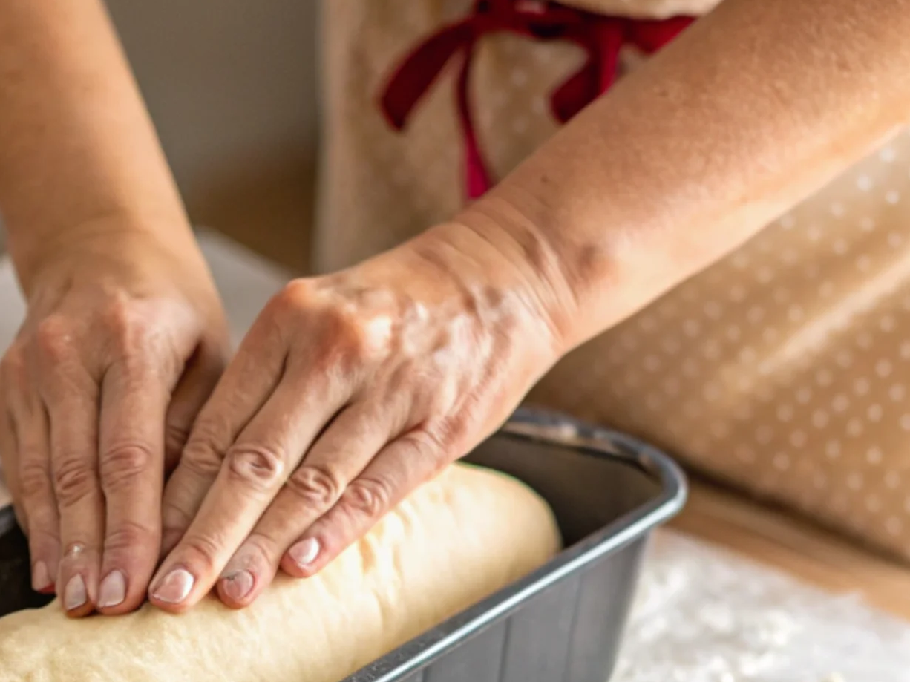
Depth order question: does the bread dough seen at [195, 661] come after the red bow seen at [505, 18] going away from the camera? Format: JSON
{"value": false}

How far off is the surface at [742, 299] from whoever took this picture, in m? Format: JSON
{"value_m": 1.22}

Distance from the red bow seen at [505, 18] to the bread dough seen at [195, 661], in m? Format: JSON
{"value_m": 0.37}

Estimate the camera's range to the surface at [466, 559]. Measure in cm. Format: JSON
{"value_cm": 108}

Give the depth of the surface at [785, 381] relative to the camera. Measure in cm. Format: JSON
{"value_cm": 123}

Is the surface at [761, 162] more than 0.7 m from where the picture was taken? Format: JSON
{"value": true}

